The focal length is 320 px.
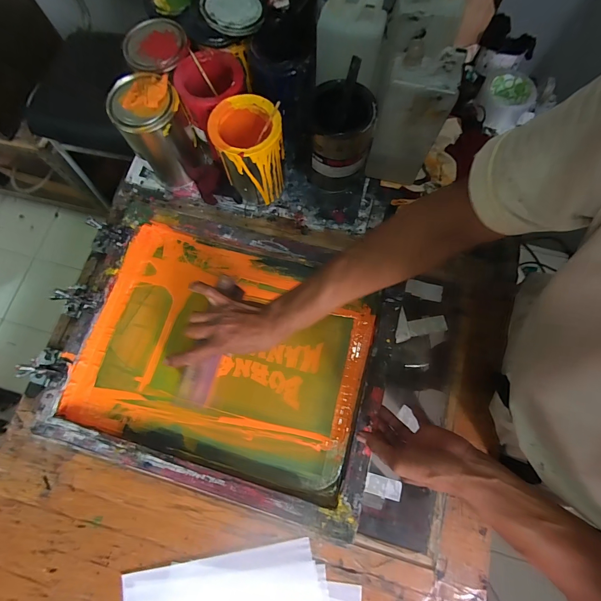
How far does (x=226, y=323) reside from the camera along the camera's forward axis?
0.432 m

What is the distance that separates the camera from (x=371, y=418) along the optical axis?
1.533ft

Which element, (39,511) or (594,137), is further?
(39,511)

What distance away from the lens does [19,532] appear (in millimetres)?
473

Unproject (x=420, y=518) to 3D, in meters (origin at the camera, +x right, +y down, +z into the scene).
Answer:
(0.174, 0.317, 0.462)

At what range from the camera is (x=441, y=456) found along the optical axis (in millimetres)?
361

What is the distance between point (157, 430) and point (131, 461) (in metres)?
0.052

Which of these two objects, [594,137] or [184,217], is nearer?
[594,137]

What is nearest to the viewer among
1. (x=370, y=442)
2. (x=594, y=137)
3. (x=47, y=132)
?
(x=594, y=137)

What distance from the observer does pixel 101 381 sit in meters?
0.517

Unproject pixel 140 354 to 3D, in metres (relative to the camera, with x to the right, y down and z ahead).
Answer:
(-0.267, 0.089, 0.532)

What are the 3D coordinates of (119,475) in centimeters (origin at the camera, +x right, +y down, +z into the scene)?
(-27.8, 26.8, 48.8)

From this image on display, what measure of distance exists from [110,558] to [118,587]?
0.037 m

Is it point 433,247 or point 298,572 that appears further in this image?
point 298,572

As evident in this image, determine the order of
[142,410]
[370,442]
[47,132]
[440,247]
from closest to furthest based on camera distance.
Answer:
[440,247], [370,442], [142,410], [47,132]

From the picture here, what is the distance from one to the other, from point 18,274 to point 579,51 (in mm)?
1995

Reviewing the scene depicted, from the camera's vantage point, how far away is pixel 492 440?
1.583 ft

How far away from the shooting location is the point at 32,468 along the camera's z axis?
1.623 feet

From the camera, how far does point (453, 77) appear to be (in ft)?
1.380

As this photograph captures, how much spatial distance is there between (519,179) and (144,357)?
0.551m

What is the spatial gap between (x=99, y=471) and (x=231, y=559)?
23.8 centimetres

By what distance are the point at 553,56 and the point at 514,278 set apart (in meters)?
0.514

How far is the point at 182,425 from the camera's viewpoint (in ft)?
1.646
